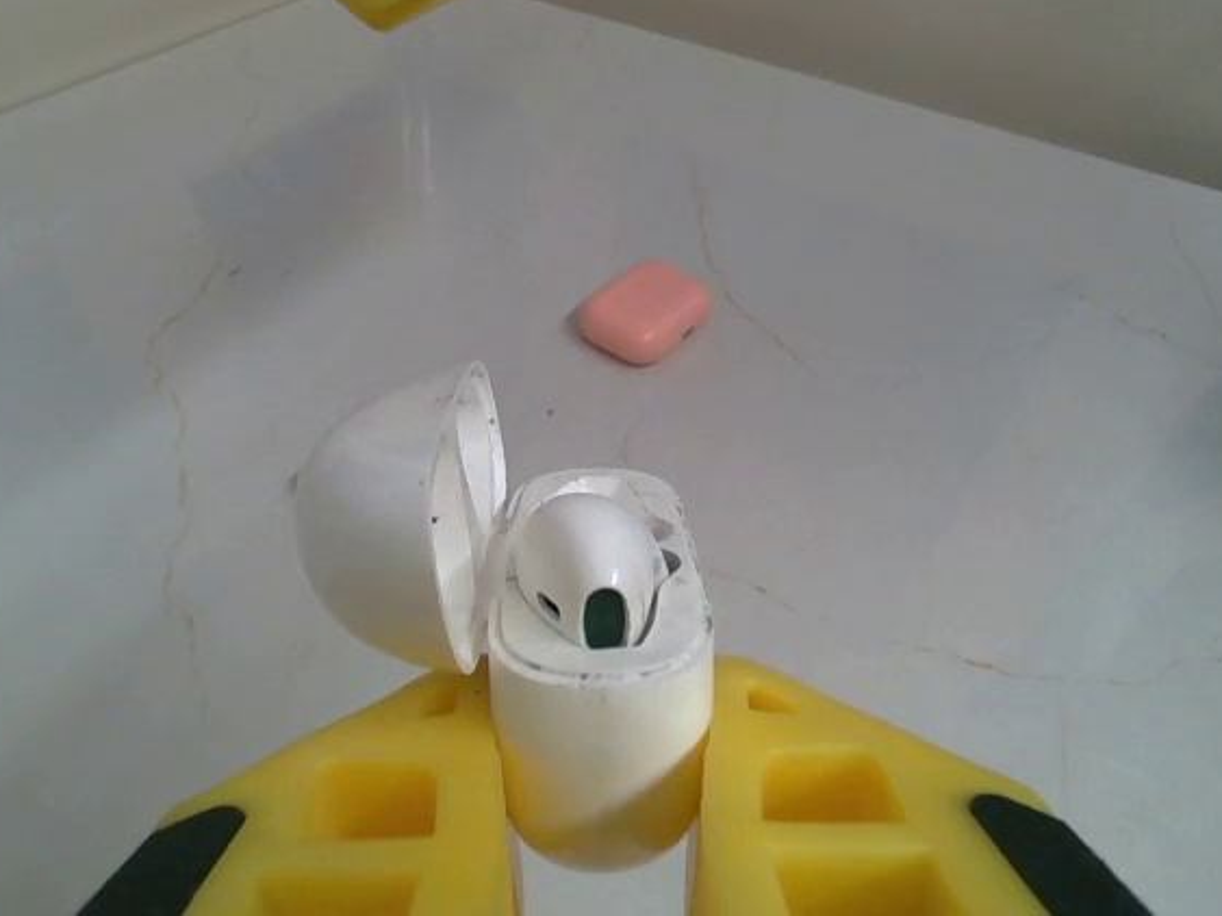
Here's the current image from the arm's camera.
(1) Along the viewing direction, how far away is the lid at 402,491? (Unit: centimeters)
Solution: 7cm
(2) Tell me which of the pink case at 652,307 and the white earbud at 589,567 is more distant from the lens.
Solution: The pink case
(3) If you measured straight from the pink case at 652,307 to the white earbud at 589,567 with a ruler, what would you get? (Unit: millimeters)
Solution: 313mm
